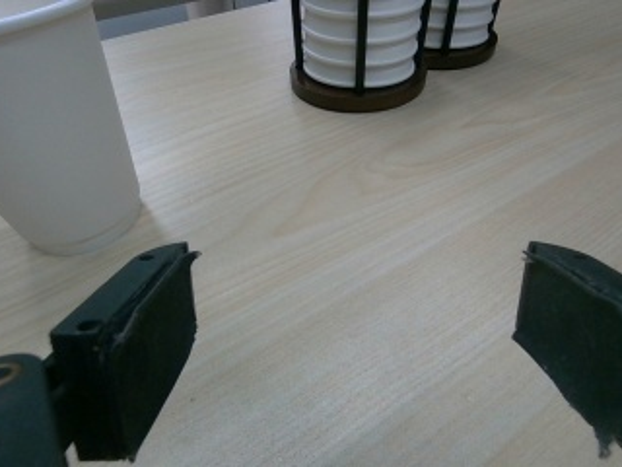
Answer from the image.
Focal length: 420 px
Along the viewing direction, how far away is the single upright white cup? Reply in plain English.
Maybe 6.3 inches.
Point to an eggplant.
I'd need a view that shows the eggplant, and this one doesn't.
